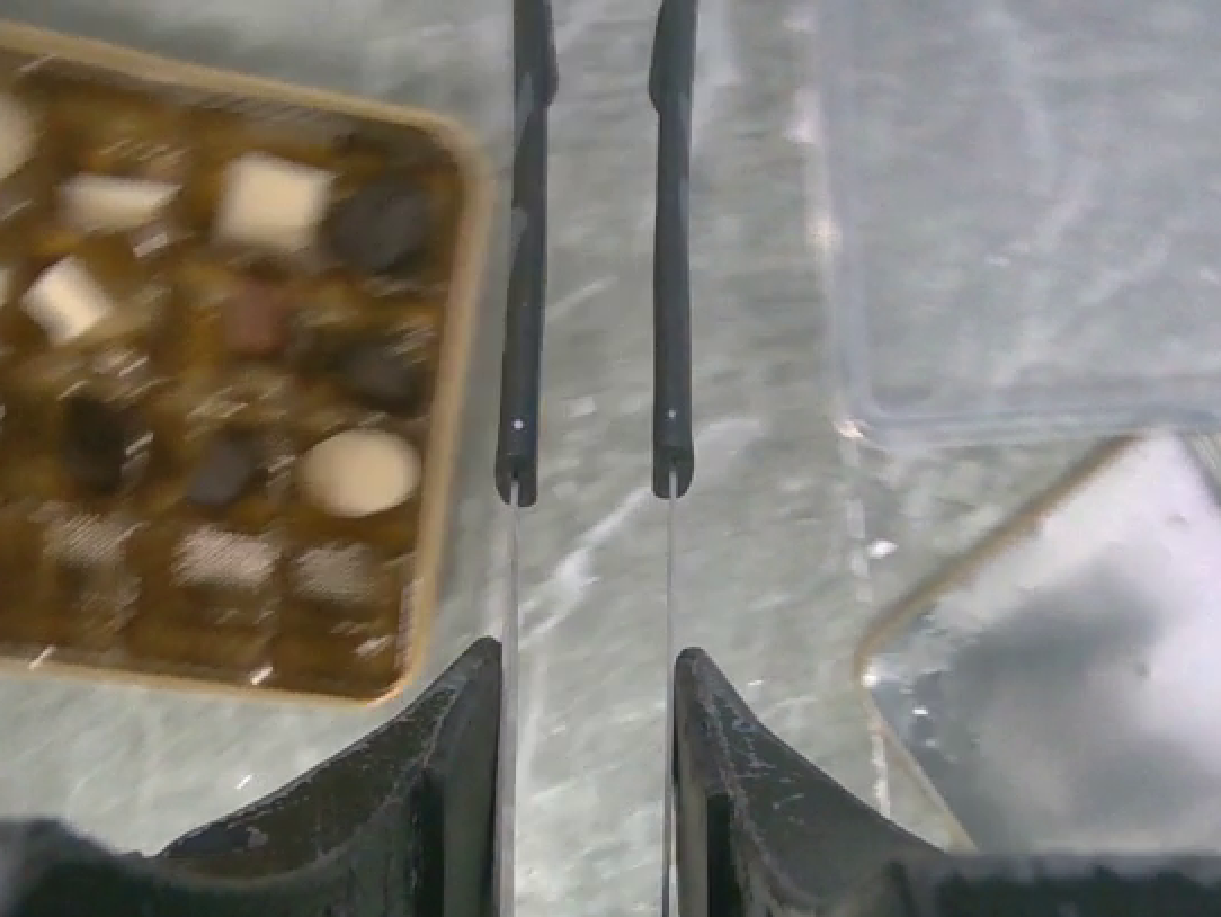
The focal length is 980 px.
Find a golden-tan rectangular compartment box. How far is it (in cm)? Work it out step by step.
Pixel: (97, 350)
Endpoints: (81, 668), (162, 59)
Span in the image = sqrt((162 - 81)**2 + (668 - 59)**2) = 614 px
Actual span ~ 17.8 cm
Depth = focal length * actual span / span in the image = 980 * 17.8 / 614 = 28.4 cm
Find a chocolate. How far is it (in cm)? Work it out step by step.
Pixel: (381, 215)
Endpoints: (336, 254), (432, 199)
Span in the image = sqrt((432 - 336)**2 + (254 - 199)**2) = 111 px
Actual span ~ 3.5 cm
Depth = focal length * actual span / span in the image = 980 * 3.5 / 111 = 30.9 cm
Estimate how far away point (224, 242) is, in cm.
29.1
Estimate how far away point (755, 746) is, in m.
0.100
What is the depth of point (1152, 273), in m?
0.391
